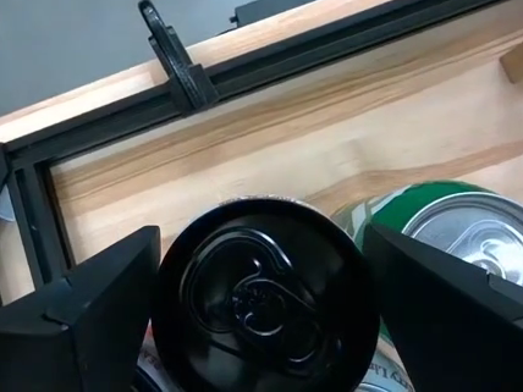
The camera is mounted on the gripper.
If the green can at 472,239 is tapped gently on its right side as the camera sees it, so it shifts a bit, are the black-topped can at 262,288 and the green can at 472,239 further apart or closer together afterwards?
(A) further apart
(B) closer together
B
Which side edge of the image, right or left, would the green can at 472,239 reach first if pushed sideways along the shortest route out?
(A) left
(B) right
B
